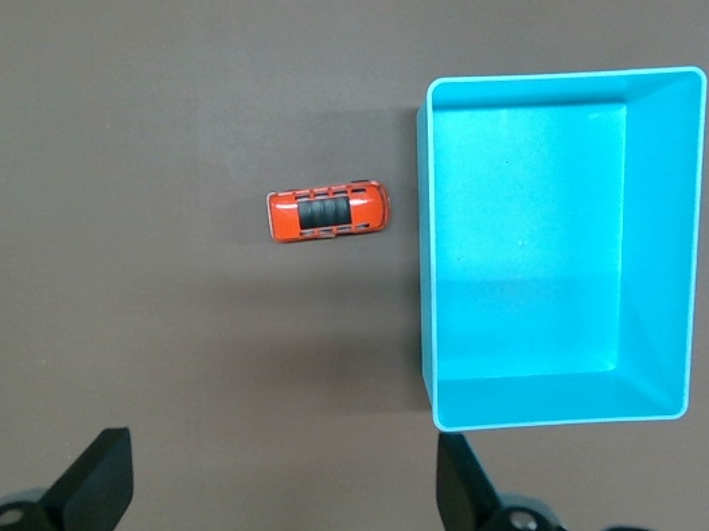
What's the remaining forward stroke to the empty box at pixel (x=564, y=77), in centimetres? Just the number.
29.0

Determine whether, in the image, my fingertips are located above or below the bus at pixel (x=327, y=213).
below

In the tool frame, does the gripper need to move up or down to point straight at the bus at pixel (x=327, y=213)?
up

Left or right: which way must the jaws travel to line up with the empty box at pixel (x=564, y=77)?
right

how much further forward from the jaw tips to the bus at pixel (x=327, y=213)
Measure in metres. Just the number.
0.348

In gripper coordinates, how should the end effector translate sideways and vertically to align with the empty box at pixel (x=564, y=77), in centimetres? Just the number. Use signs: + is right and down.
21.6, -17.7

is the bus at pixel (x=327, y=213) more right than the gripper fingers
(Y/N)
Y

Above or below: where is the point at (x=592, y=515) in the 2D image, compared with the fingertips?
below

